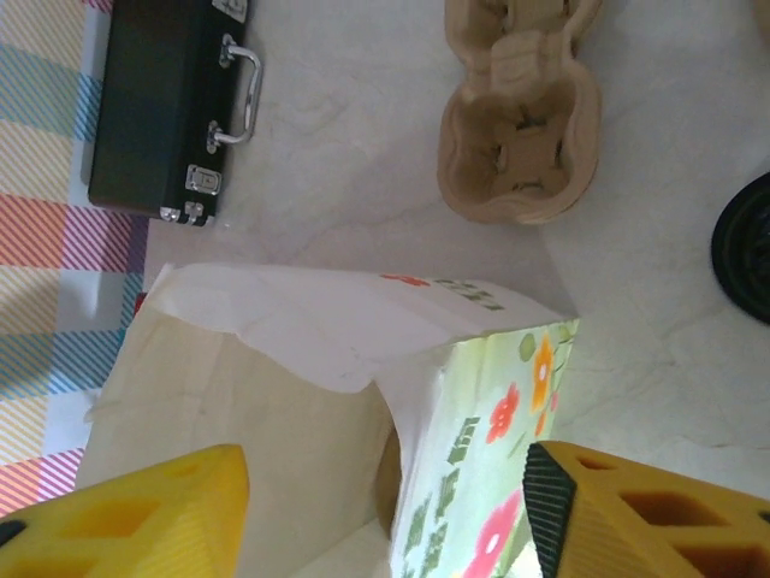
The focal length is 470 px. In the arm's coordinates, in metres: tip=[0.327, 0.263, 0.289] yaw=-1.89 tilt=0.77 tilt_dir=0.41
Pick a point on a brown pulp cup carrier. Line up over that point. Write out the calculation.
Brown pulp cup carrier: pixel (520, 123)
Spot straight below the gripper: (603, 368)
Error right in the picture ~ -0.044 m
Error up in the picture ~ 0.177 m
Picture right, in the arm's axes = (cos(yaw), sin(yaw)) = (cos(-1.89), sin(-1.89)) = (-0.314, -0.949)
Picture up, in the arm's axes = (-sin(yaw), cos(yaw)) = (0.949, -0.314)
Move = error right * picture right + error up * picture up = -0.044 * (-0.314, -0.949) + 0.177 * (0.949, -0.314) = (0.182, -0.014) m
Goal = tip + move = (0.327, 0.263) + (0.182, -0.014) = (0.509, 0.249) m
Length of the move = sqrt(0.182**2 + (-0.014)**2) = 0.183 m
Lined up before the move (within 0.02 m)? 0.183 >= 0.02, so no
